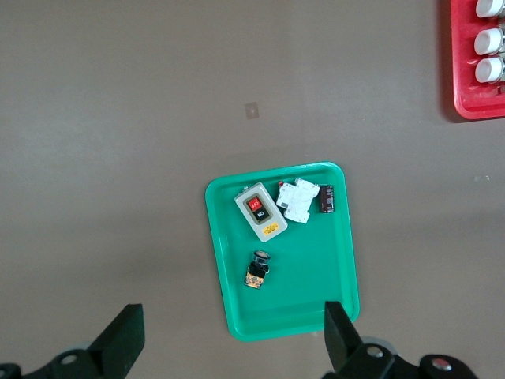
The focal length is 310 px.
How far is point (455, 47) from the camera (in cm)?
56.2
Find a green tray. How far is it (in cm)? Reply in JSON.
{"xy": [312, 268], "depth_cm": 61.1}
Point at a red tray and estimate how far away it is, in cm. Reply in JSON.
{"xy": [477, 100], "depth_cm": 58.2}
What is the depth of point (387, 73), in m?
0.573
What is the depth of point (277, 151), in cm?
58.6
